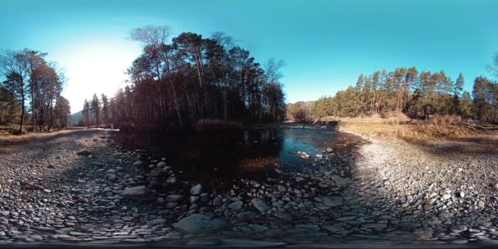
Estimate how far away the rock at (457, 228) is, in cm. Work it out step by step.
Edge pixels: (450, 230), (467, 227)
True size ≈ 32.5 cm
Size in pixels = √((467 − 450)² + (230 − 227)²) = 17 px
Focal length ≈ 220 px
Distance from the camera = focal length × true size ÷ size in pixels = 220 × 32.5 ÷ 17 = 420.6 cm
